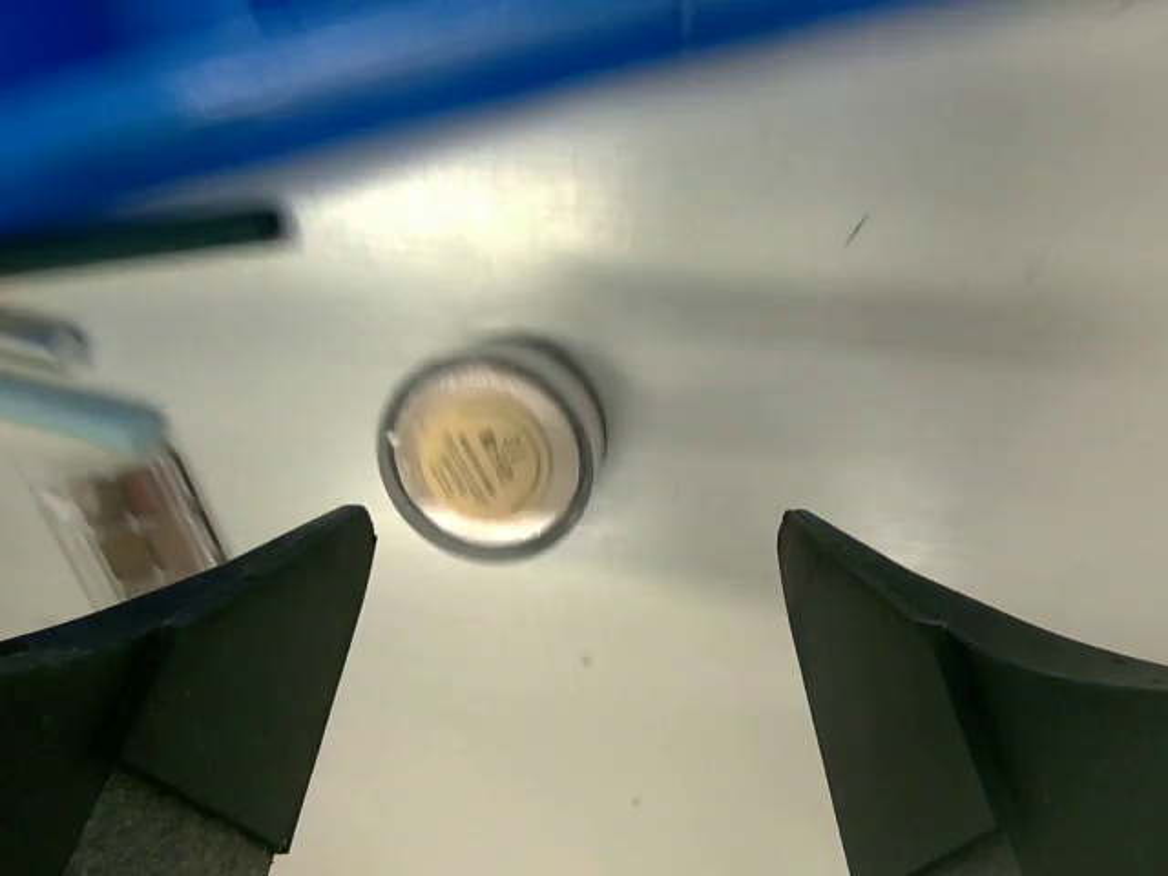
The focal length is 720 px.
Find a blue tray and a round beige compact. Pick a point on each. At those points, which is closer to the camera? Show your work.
Blue tray: at (128, 95), depth ≈ 12.8 cm
Round beige compact: at (493, 433), depth ≈ 19.6 cm
Compare the depths: 12.8 < 19.6
Closer: blue tray
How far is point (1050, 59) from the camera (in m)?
0.17
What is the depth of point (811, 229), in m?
0.19
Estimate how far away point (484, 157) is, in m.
0.20
